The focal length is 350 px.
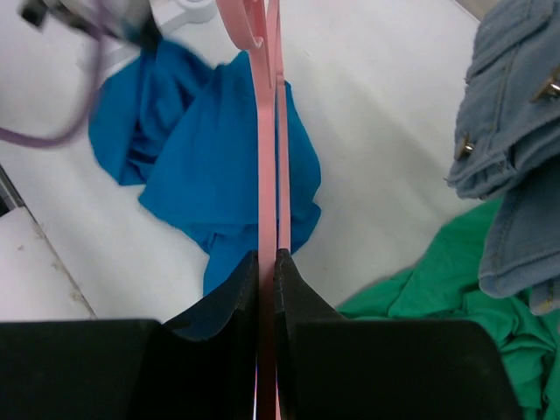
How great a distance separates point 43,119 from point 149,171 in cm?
17.4

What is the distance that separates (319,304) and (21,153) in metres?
0.491

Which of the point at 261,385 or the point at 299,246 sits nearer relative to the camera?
the point at 261,385

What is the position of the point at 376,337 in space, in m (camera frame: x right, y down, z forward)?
(0.009, 0.012, 0.033)

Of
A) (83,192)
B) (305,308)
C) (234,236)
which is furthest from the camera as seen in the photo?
(83,192)

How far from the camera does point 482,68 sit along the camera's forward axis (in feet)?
0.682

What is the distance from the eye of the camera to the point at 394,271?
0.421m

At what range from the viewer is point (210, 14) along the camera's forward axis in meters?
0.512

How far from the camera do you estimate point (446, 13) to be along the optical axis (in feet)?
1.850

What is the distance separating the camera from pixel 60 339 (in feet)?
0.109

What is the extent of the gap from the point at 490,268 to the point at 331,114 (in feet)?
1.150

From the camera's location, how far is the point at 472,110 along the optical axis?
188mm

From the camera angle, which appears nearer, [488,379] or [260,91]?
[488,379]

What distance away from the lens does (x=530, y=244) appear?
0.518ft

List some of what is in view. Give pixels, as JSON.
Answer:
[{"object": "hanger", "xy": [269, 131]}]

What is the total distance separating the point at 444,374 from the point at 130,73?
41.7cm

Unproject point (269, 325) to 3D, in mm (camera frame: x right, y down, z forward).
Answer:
(-2, 24, 72)

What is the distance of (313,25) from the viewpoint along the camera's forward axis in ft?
1.741
